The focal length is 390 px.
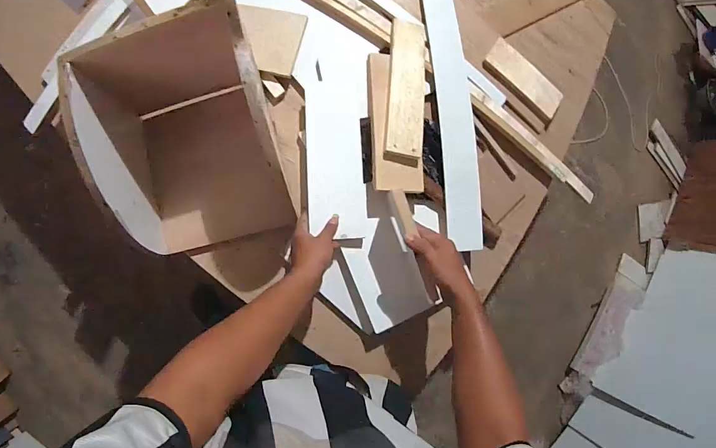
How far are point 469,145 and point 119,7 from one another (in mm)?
834

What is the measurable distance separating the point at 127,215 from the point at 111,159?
94 mm

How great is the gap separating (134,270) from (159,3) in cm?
113.3

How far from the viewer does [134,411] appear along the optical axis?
274 mm

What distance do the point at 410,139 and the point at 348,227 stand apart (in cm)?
19.6

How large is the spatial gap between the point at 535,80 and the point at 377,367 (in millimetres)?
700

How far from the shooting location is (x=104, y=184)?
47.8cm

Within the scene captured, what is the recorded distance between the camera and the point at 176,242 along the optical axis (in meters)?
0.69

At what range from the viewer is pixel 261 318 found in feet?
1.51

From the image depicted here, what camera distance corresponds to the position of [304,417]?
402 millimetres

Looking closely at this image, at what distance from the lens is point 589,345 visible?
1.48 metres

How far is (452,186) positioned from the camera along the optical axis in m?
0.72

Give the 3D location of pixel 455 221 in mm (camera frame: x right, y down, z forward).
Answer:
(183, -2, 711)

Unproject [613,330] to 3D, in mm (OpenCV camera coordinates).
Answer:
(1184, 525, 1445)

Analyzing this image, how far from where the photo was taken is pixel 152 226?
25.20 inches

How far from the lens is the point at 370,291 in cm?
70.4

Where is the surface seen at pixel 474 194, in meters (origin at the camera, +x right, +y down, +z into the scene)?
(0.225, -0.052, 0.720)
